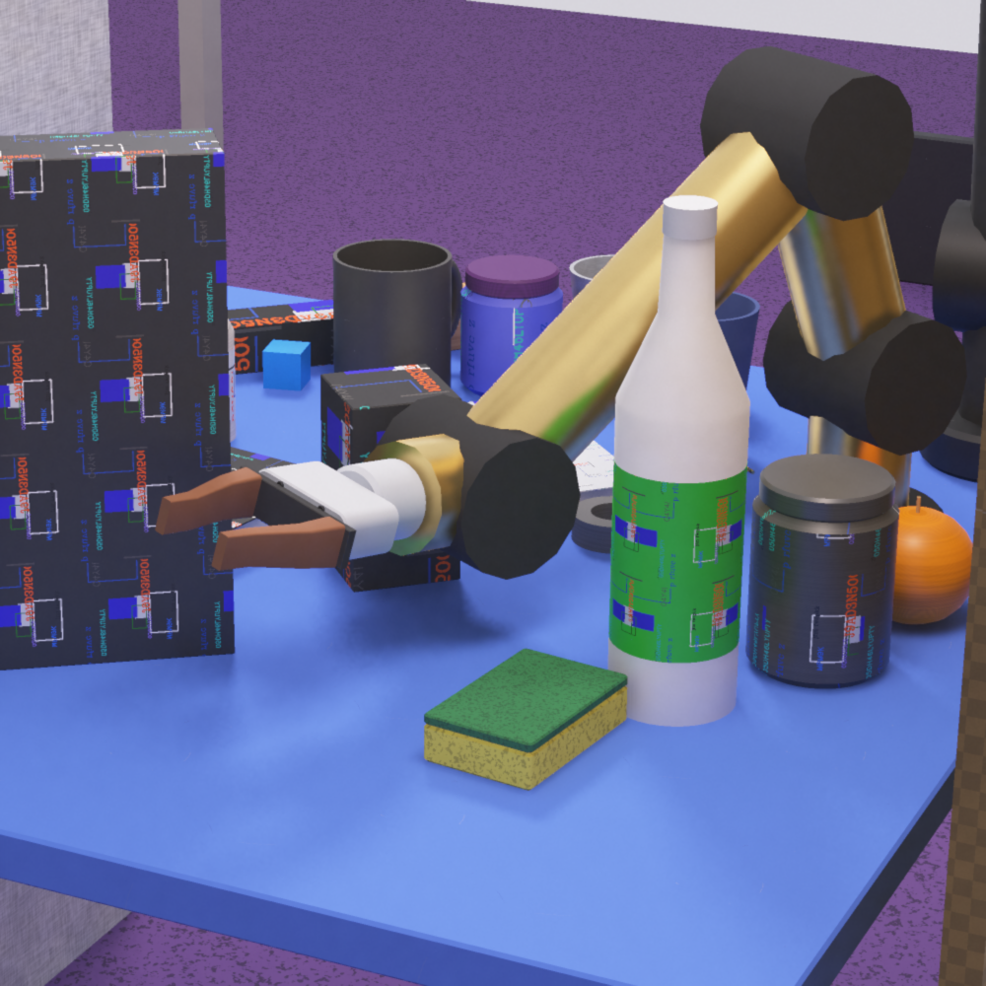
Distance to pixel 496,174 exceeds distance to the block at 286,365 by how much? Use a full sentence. The difference in camera distance, pixel 496,174 minus the block at 286,365, is 10.3 ft.
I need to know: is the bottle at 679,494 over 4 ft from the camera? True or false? True.
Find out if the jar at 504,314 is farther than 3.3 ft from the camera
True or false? True.
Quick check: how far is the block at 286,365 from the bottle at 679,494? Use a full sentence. distance from the block at 286,365 to the bottle at 679,494 is roughly 2.1 ft
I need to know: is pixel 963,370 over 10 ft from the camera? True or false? False.
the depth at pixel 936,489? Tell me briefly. The scene depth at pixel 936,489 is 6.6 ft.
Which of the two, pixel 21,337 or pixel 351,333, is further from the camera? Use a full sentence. Checking pixel 21,337 against pixel 351,333, the farther from the camera turns out to be pixel 351,333.
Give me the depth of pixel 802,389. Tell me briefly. Pixel 802,389 lies at roughly 6.0 ft from the camera.
